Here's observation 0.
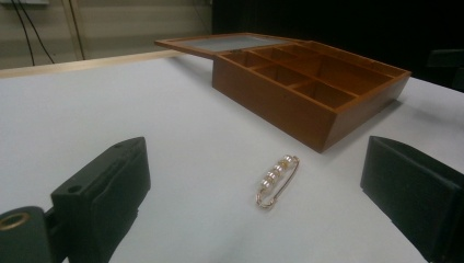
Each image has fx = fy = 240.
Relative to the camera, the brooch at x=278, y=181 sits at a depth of 22 cm.
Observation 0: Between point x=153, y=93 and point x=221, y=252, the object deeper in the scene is point x=153, y=93.
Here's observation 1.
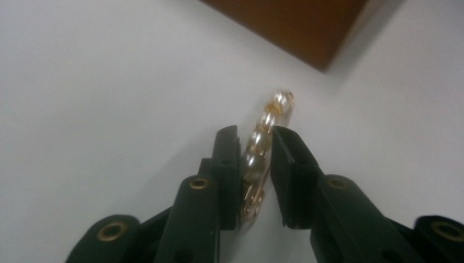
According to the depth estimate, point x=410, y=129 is 14 cm from the camera.
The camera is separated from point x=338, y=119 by 14 cm.
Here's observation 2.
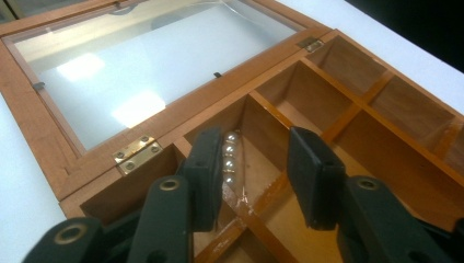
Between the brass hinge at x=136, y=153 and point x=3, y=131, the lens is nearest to the brass hinge at x=136, y=153.
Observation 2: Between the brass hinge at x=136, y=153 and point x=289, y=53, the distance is 15 cm.
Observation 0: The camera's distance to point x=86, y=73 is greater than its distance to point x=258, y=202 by 16 cm.
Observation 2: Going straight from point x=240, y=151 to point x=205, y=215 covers 12 cm.
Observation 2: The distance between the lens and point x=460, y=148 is 20 cm.
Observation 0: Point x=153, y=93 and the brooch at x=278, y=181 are 21 cm apart.
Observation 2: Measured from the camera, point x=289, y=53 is 20 cm away.
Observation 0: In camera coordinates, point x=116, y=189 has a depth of 7 cm.
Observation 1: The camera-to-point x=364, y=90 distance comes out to 15 cm.
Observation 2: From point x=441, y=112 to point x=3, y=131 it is 35 cm.
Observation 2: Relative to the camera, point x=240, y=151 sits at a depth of 20 cm.
